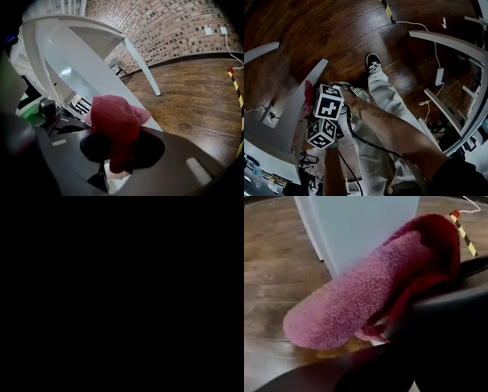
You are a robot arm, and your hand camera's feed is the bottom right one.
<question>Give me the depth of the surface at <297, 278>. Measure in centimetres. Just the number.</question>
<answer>70.9</answer>
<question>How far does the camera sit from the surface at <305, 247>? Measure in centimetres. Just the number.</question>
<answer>79.5</answer>
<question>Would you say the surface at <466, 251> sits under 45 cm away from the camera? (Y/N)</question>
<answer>N</answer>
